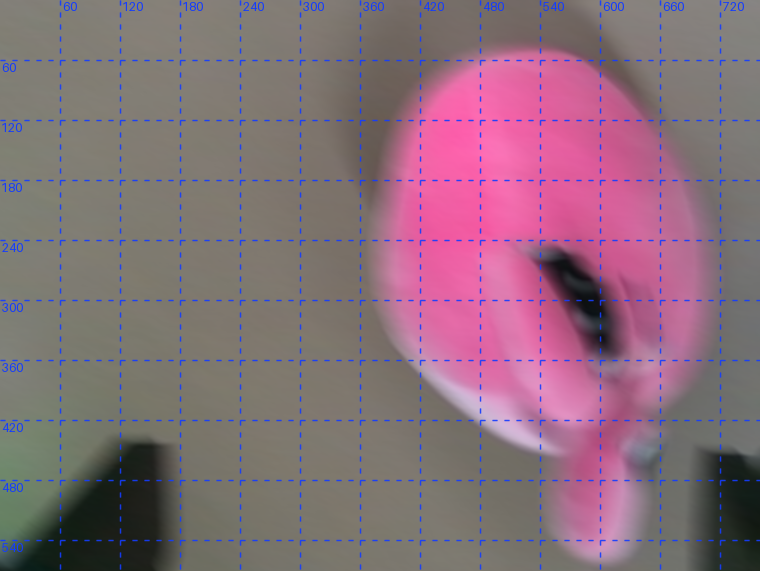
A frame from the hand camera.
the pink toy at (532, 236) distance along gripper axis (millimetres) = 175
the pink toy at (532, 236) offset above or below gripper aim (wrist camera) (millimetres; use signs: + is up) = 20
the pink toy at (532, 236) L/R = right
